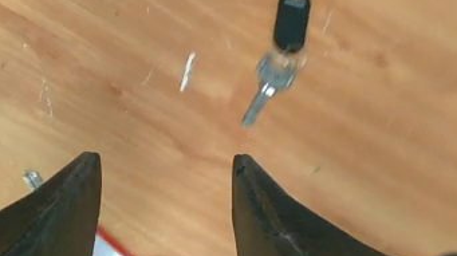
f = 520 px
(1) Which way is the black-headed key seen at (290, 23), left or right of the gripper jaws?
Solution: right
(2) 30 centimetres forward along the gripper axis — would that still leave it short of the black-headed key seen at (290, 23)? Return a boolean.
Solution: false
